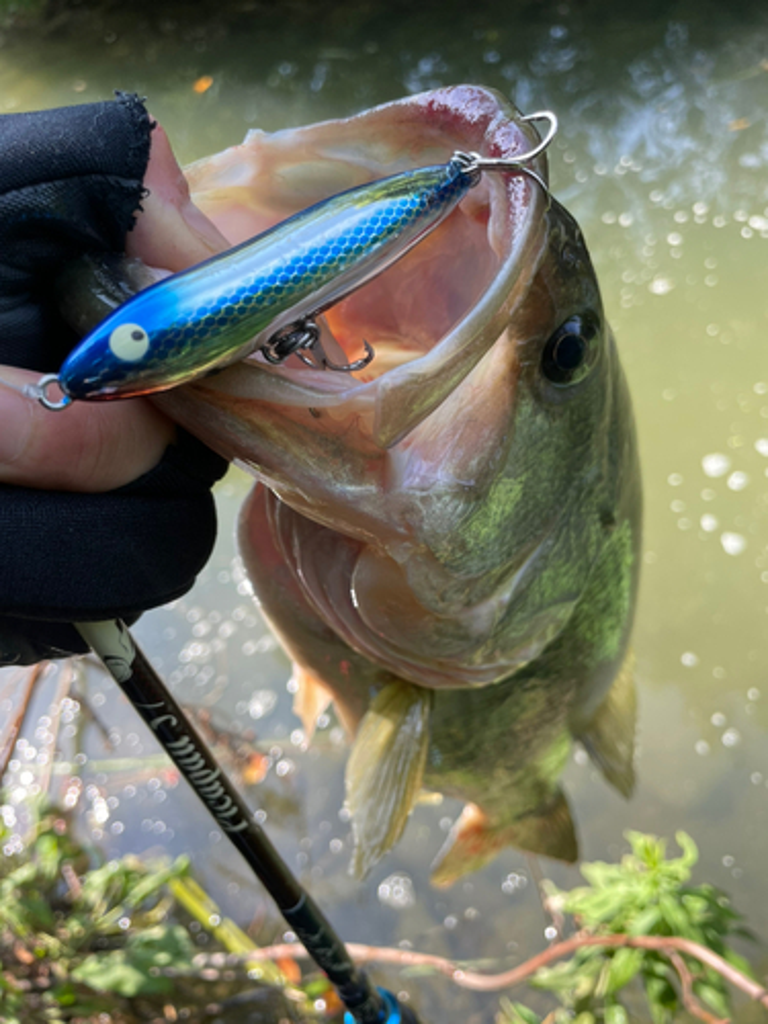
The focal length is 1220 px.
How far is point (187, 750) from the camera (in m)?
0.266
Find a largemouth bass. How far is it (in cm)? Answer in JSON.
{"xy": [441, 486], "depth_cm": 25.3}
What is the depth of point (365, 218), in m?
0.193
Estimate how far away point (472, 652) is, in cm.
29.8
